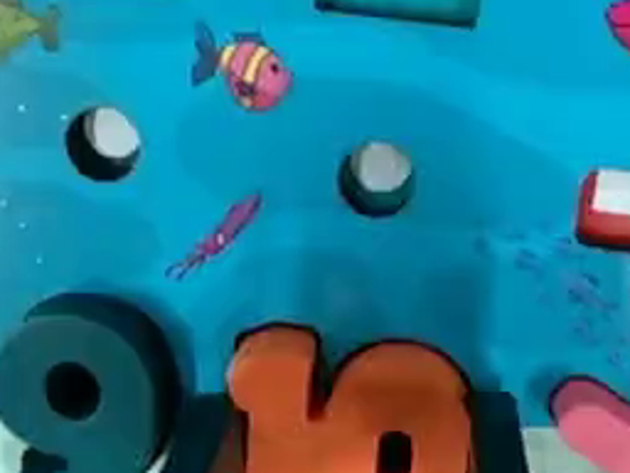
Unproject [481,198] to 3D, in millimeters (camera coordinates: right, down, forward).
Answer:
(26, -6, 150)

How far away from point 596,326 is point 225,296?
61 millimetres

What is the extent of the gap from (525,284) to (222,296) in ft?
0.163

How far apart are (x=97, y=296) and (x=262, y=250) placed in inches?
1.14

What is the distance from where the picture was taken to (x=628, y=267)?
0.151 m

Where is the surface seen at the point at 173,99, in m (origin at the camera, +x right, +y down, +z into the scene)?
(-0.022, -0.022, 0.153)

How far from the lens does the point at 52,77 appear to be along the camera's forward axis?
15.4 cm

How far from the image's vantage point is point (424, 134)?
0.487 feet

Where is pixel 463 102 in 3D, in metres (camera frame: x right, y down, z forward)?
(0.023, -0.021, 0.146)

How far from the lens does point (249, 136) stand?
153mm

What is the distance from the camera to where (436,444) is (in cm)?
15.6

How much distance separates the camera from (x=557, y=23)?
140 mm

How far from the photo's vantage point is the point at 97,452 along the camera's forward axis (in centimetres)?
16.8

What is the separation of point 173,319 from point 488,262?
5.3 cm

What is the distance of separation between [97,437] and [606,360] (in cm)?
8.5

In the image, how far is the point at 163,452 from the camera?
0.173 meters

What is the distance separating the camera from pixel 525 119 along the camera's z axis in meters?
0.145
